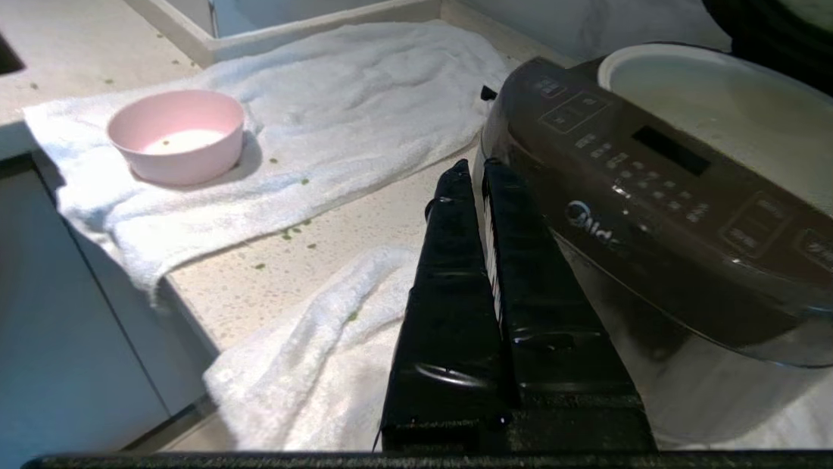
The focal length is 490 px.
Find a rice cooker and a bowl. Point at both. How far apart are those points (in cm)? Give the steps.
Rice cooker: pixel (731, 195), depth ≈ 24.0 cm
Bowl: pixel (173, 130), depth ≈ 50.6 cm
Difference across the image ≈ 43.2 cm
Depth difference = 50.6 − 24.0 = 26.6 cm
Distance = √(difference across the image² + depth difference²) = √(43.2² + 26.6²) = 50.7 cm
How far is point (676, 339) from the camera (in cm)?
25.1
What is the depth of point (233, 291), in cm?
38.7
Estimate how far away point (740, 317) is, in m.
0.22
